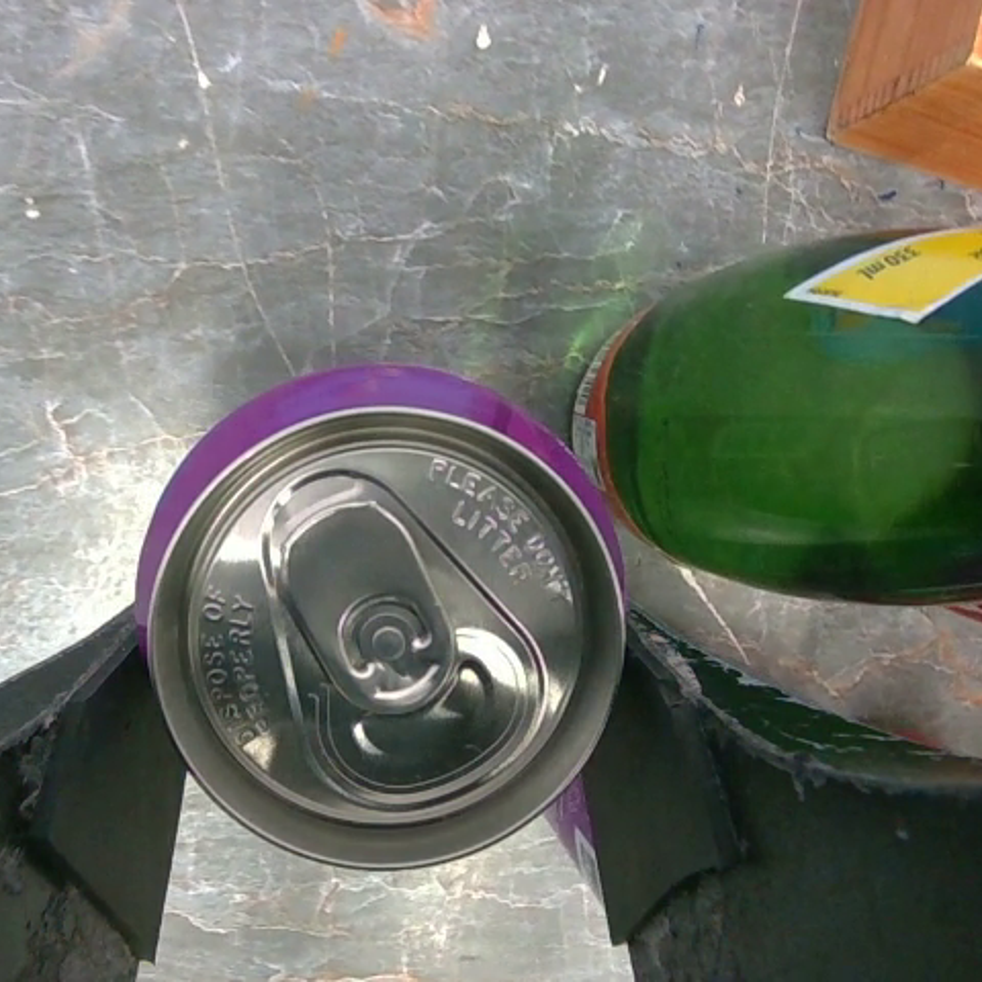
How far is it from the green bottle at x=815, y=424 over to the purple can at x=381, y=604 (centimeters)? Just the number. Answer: 7.2
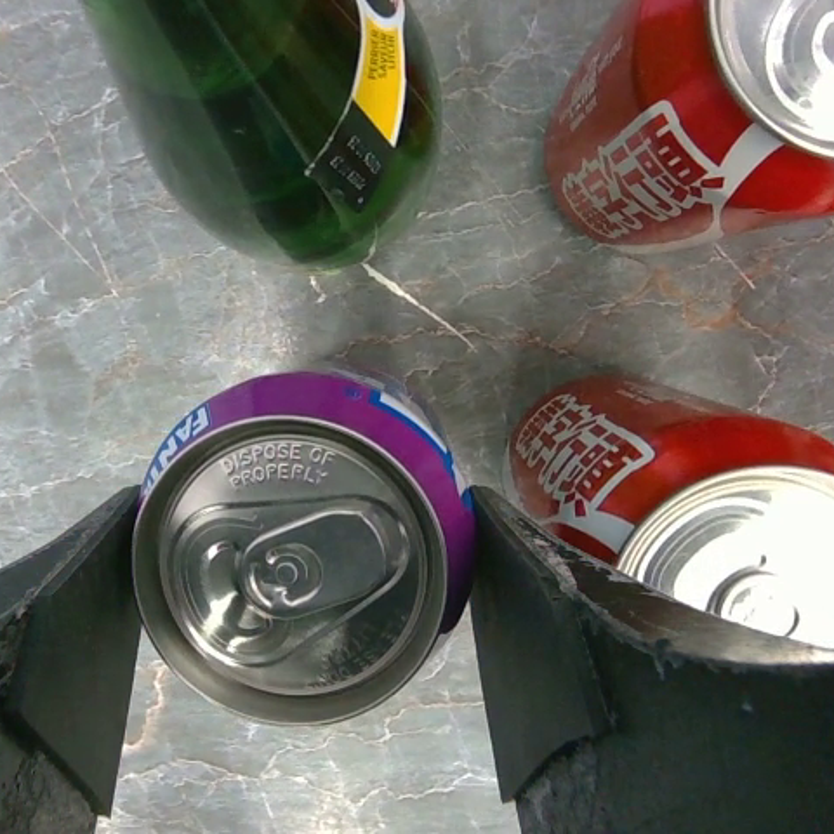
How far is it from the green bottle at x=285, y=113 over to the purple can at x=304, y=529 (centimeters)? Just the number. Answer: 6.5
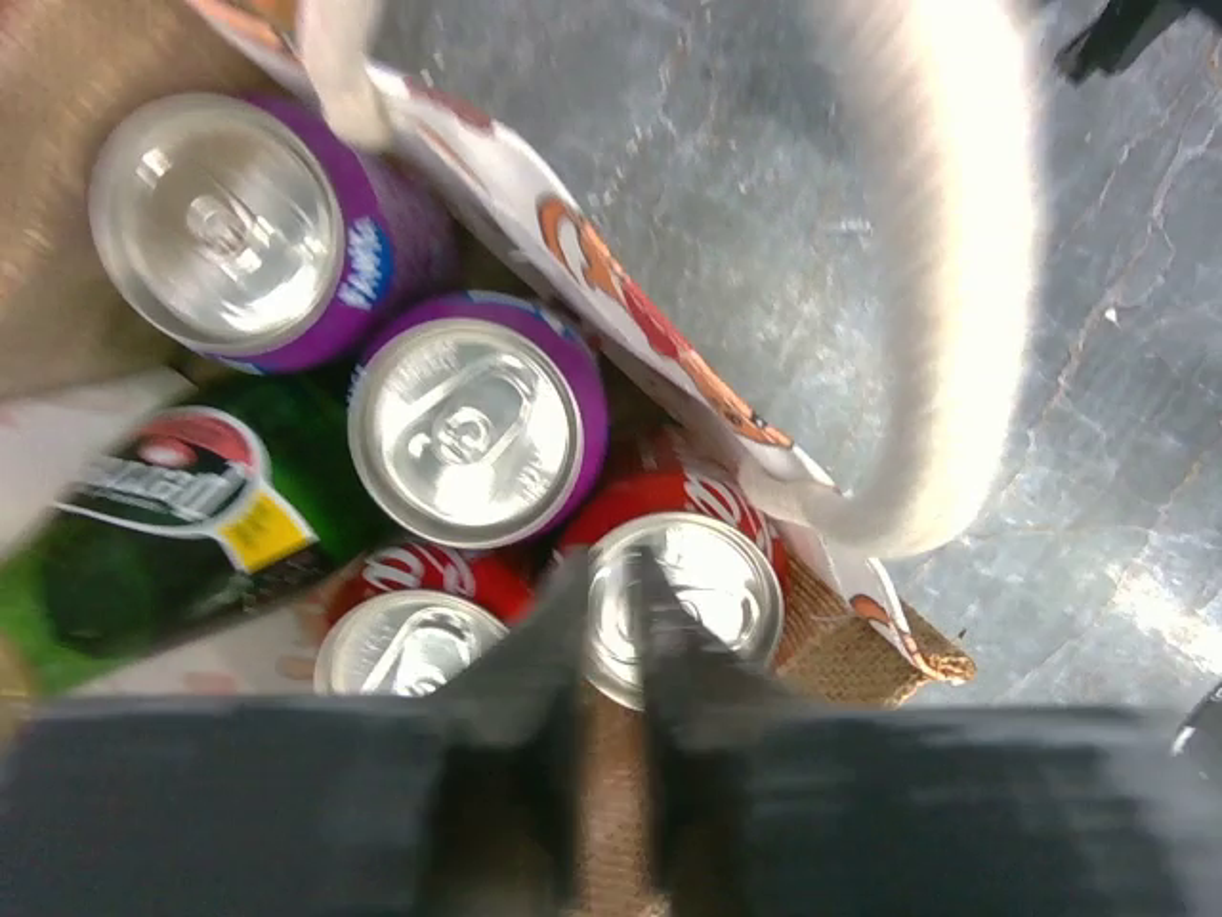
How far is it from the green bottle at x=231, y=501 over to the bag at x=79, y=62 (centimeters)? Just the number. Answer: 9.0
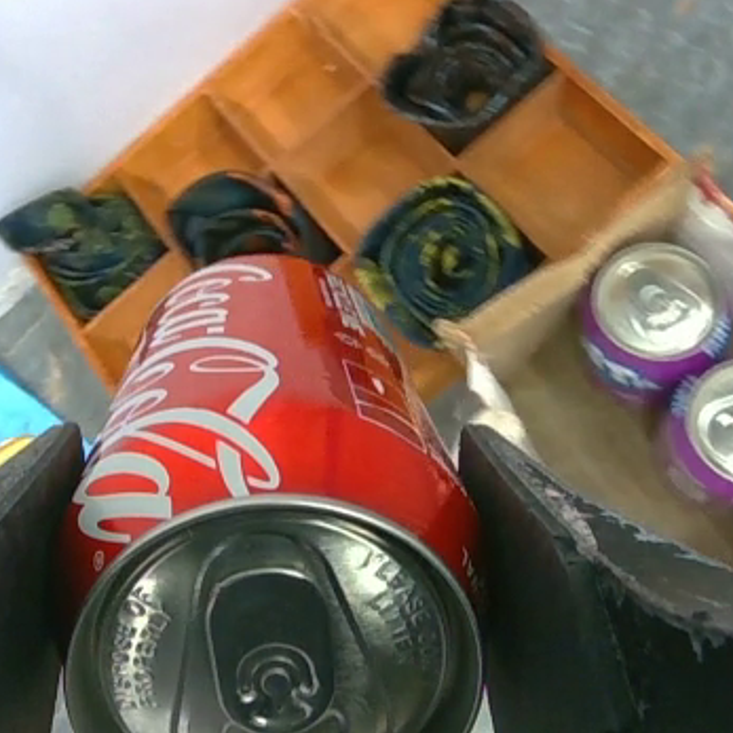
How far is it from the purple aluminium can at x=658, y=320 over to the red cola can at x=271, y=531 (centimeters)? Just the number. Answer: 31.8
